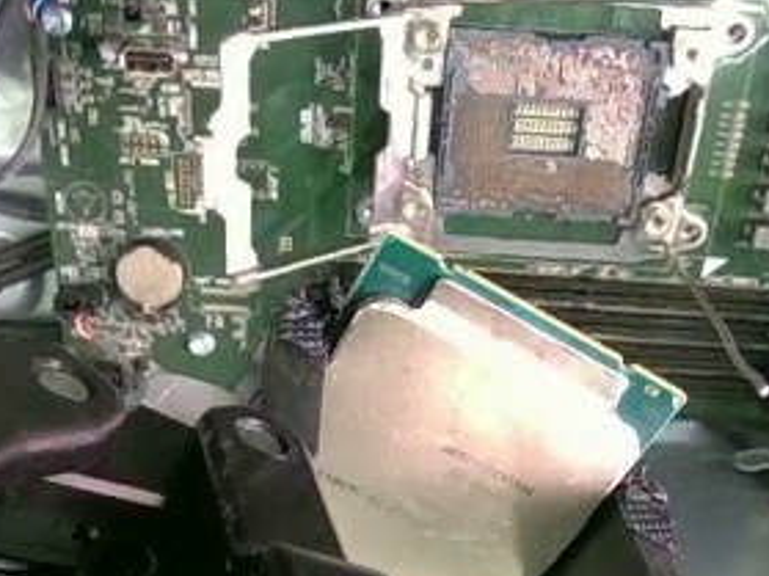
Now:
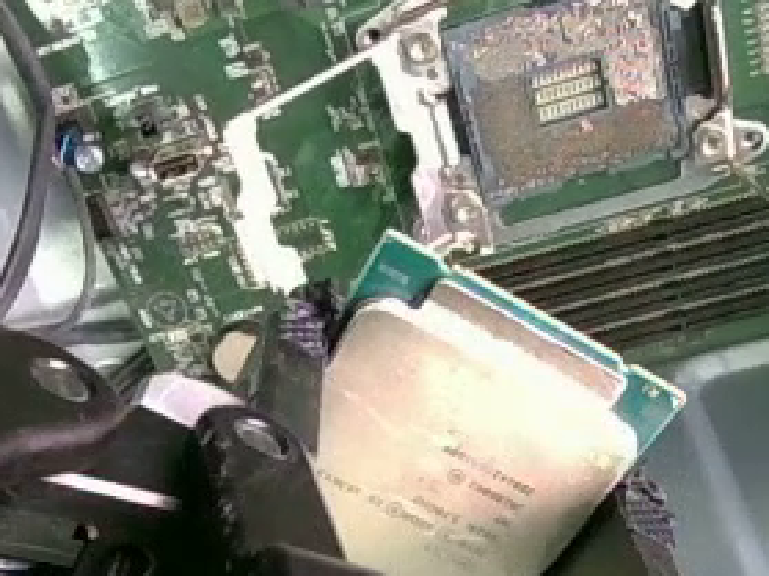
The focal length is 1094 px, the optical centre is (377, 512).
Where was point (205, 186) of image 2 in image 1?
[167, 91]
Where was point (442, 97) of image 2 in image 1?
[430, 91]
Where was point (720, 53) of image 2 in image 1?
[691, 144]
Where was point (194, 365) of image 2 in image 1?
[95, 266]
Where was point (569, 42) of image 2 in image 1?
[562, 83]
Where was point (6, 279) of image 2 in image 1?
out of view
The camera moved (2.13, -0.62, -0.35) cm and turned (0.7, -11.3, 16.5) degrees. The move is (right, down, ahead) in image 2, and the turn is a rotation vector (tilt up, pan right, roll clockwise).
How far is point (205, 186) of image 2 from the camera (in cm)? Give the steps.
Same point in image 1: (167, 91)
Lens distortion: small
Corrected for the turn = (167, 91) rotated by (-0.7, 11.3, -16.5) degrees = (278, 162)
Parallax in x = 278 - 205 = 73 px
Pixels from centre = 278 - 377 = -99 px
Depth = (focal length * move right - pixels from centre * move ahead) / parallax = (1094 * 2.13 - (-99) * (-0.35)) / 73 = (2330.22 - 34.65) / 73 = 2295.57 / 73 = 31.4 cm
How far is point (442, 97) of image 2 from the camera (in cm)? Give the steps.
Same point in image 1: (430, 91)
Lens distortion: small
Corrected for the turn = (430, 91) rotated by (-0.7, 11.3, -16.5) degrees = (524, 70)
Parallax in x = 524 - 442 = 82 px
Pixels from centre = 524 - 377 = 147 px
Depth = (focal length * move right - pixels from centre * move ahead) / parallax = (1094 * 2.13 - 147 * (-0.35)) / 82 = (2330.22 - (-51.45)) / 82 = 2381.67 / 82 = 29.0 cm
